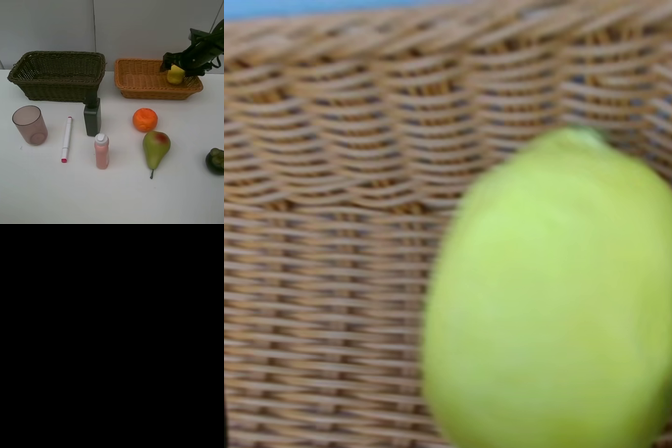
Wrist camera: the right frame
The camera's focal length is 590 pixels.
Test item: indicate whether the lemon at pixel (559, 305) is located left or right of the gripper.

right

